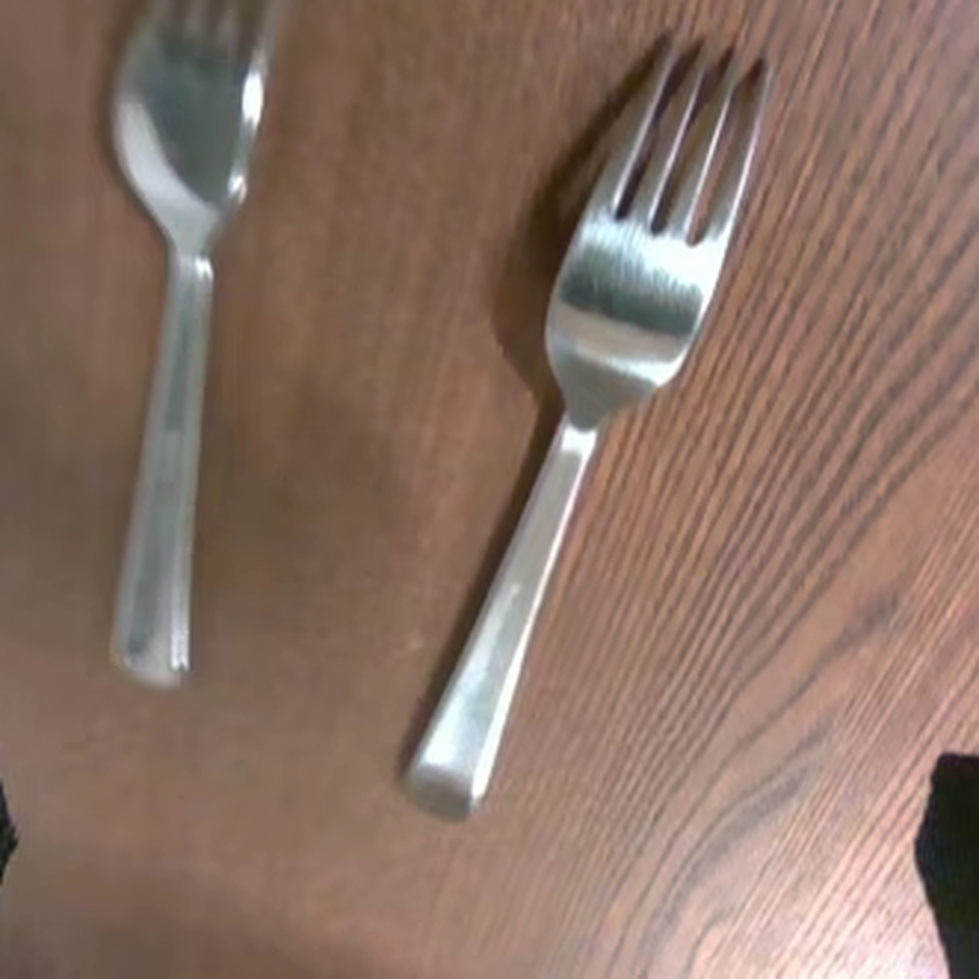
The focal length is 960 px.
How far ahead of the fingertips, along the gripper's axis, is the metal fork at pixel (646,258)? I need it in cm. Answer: Around 10.1 cm
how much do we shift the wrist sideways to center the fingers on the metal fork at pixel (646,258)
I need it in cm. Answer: Right: 3.4 cm
